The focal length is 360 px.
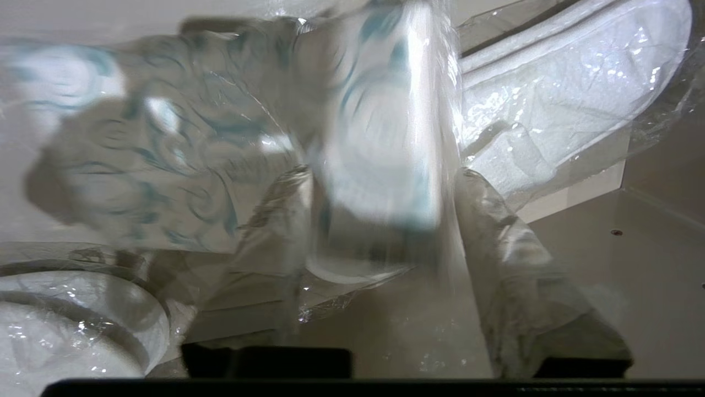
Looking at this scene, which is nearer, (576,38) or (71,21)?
(71,21)

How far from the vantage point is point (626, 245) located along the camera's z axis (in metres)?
0.258

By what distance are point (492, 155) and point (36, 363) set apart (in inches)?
11.00

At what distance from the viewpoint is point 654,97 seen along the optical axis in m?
0.232

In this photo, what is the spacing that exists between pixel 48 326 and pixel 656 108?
391 millimetres

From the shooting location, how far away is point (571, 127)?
0.738 ft

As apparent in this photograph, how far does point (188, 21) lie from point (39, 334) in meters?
0.177

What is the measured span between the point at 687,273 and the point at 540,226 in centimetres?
9.5

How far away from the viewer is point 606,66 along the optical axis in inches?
8.35

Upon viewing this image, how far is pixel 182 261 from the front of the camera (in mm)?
230

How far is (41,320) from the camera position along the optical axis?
182 mm

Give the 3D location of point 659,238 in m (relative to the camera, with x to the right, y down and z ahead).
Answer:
(0.220, 0.027, 0.254)

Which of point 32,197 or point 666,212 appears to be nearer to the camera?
point 32,197

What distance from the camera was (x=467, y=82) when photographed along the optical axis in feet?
0.625

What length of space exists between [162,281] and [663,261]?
33.6 centimetres

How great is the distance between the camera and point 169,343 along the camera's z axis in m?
0.254

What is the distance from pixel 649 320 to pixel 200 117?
276mm

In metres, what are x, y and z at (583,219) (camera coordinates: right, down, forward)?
(0.190, 0.016, 0.292)

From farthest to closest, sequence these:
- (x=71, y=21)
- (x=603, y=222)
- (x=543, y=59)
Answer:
(x=603, y=222), (x=543, y=59), (x=71, y=21)

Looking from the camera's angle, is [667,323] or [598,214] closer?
[667,323]

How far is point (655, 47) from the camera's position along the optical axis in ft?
0.700

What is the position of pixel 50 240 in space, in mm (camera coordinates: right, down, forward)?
(-169, 22, 196)

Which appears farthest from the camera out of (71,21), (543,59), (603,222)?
(603,222)
